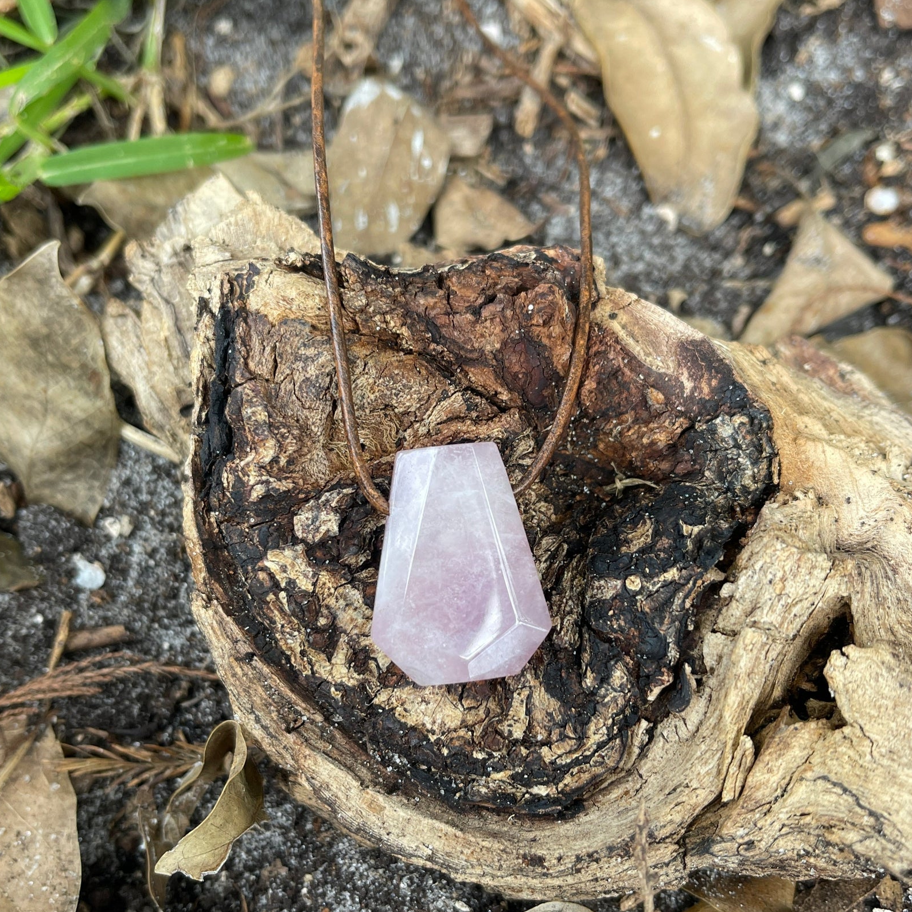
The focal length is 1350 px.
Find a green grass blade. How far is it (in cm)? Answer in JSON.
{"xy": [142, 156], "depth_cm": 25.2}
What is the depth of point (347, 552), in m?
0.200
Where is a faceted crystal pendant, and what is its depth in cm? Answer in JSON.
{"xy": [457, 569], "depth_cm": 20.4}
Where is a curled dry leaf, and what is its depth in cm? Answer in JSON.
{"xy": [45, 387], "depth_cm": 24.1}
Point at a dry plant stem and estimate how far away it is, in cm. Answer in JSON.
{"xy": [23, 708], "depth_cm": 23.4}
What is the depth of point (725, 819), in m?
0.194
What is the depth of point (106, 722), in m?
0.236
